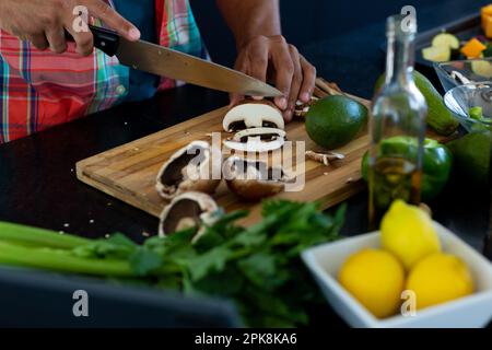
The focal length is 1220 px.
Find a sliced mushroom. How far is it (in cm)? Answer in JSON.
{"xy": [254, 178], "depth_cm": 141.1}
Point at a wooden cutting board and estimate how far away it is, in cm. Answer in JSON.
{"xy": [160, 146], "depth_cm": 160.1}
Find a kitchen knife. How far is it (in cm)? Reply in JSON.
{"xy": [178, 65], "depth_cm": 164.2}
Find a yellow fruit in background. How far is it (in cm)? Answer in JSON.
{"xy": [374, 280], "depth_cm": 117.3}
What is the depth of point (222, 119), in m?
1.678
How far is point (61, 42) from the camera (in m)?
1.606
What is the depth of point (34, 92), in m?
1.808
